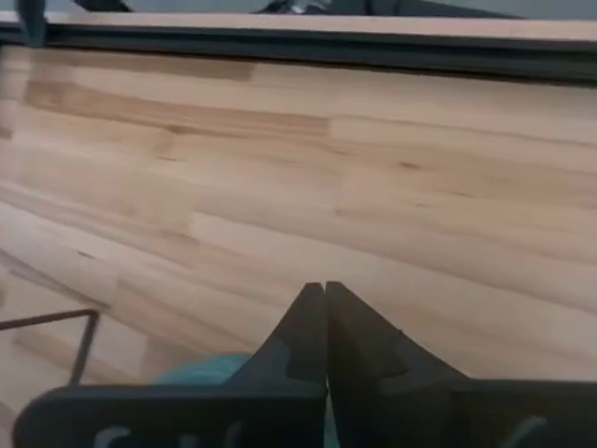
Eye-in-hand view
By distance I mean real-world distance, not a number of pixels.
the point at 167,265 to the point at 455,264 dist:
238 mm
deeper of the point at 327,230 and the point at 494,361:
The point at 327,230
the point at 120,342 range from camera:
370 mm
the point at 325,279 depth (from camera):
301 mm
the point at 531,367 depth value:
247 mm
estimated depth of the point at 167,265:
356 mm
true distance the point at 327,230 to the point at 120,342:
226 mm
the point at 494,361 to the point at 531,367 dist:
21 mm
